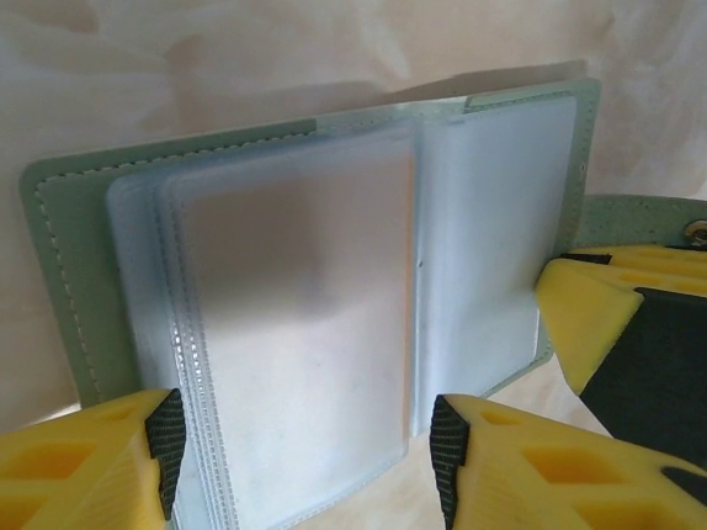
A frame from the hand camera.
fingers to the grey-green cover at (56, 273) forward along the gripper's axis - 7 millimeters
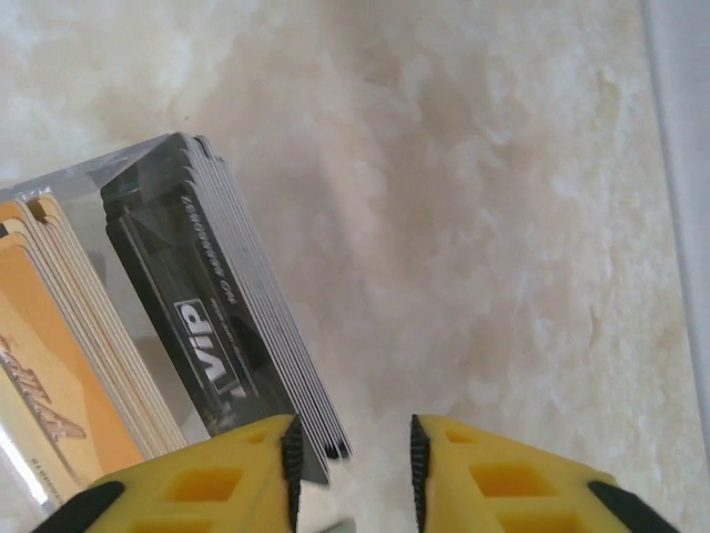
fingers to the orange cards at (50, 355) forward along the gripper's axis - 16 millimeters
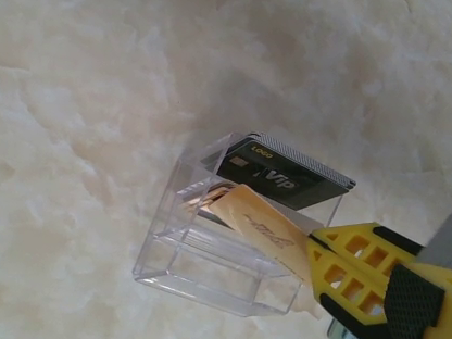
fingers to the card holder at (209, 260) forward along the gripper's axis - 183 millimeters
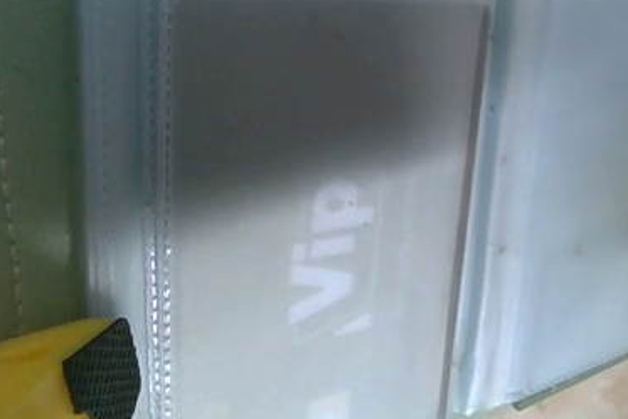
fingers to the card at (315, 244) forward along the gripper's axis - 21 millimeters
